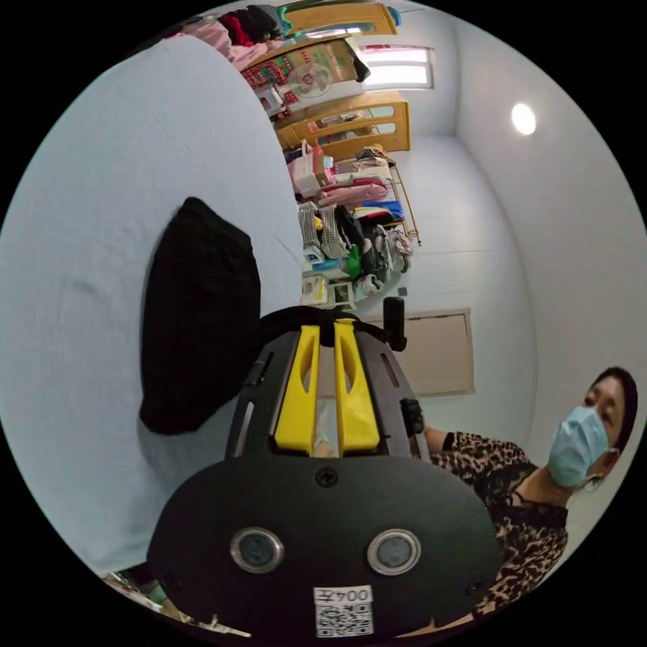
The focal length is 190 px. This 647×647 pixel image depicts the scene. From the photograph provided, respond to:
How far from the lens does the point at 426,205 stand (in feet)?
6.79

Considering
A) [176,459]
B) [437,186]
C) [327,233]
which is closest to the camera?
[176,459]

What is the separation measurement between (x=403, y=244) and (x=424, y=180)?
4.952 feet

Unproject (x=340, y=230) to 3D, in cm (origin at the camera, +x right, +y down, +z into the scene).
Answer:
(12.8, -83.6, 147.0)

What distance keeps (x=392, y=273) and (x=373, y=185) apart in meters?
1.08

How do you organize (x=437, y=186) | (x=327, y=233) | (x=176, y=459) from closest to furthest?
1. (x=176, y=459)
2. (x=327, y=233)
3. (x=437, y=186)

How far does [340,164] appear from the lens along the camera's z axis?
224.3 cm

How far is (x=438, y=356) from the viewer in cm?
199.1

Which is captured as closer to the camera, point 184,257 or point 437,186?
point 184,257

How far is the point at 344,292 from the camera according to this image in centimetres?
206.2

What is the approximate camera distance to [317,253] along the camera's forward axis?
153.9 cm

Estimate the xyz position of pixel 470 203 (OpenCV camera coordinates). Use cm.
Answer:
(204.8, -178.9, 185.7)

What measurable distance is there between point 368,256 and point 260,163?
1497 millimetres

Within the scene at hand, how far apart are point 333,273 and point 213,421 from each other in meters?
1.80

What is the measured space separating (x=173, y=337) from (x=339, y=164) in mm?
3266

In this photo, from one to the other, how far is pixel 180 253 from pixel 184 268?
0.03 m

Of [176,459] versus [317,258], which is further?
[317,258]

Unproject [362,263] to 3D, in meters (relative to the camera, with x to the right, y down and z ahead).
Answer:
(0.383, -0.666, 1.830)

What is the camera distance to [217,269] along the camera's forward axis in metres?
0.30

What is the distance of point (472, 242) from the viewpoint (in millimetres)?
1873

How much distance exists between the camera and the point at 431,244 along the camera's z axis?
6.752 feet

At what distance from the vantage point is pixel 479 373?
1.81m
